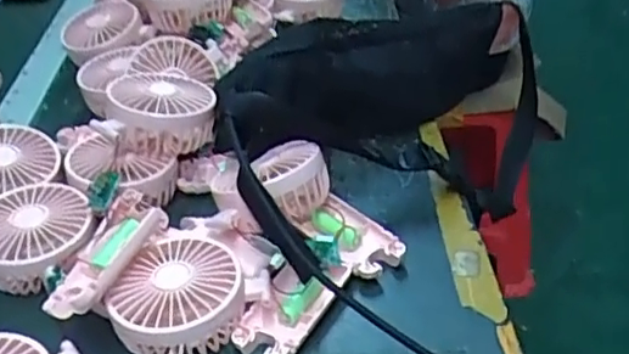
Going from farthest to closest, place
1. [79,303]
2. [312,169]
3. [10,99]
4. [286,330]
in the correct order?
1. [10,99]
2. [312,169]
3. [286,330]
4. [79,303]

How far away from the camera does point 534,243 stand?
1615 mm

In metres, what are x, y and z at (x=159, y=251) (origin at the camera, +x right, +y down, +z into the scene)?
(-0.106, 0.051, 0.477)

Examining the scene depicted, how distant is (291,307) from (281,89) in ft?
0.665

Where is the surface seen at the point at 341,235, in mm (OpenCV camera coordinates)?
(20, 43, 515)

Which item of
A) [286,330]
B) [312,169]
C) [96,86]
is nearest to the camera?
[286,330]

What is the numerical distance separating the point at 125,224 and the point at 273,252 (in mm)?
107

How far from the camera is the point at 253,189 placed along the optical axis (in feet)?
1.530

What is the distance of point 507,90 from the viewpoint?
46.67 inches

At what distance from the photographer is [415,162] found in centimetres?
55.7

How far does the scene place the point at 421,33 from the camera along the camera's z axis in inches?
25.17

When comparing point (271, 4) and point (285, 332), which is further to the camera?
point (271, 4)

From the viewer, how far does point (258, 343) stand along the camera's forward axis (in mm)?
452

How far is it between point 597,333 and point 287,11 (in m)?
1.259

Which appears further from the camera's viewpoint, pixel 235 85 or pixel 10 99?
pixel 10 99

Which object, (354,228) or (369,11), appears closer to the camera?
(354,228)

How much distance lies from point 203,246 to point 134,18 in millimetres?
404

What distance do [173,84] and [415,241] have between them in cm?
24.2

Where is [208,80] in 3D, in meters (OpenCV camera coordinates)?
(-0.100, -0.091, 0.667)

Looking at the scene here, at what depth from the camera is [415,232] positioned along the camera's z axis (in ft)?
1.786

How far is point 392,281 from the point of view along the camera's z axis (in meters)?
0.500

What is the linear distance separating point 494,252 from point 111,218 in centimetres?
110.0

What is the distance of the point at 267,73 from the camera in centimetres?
57.7
